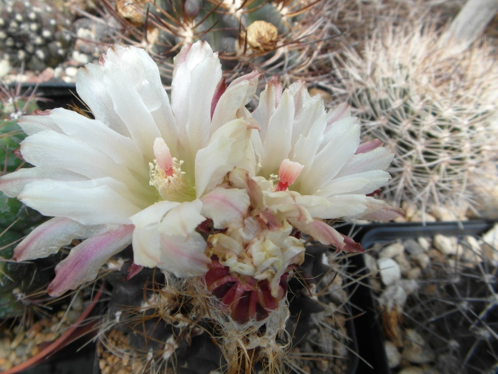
| the white petal at pixel <81, 201> length estimate | 0.02 metres |
| viewer distance to the white petal at pixel <81, 201> | 0.09 metres |
| depth to the flower center at pixel <169, 175> | 0.10 metres |
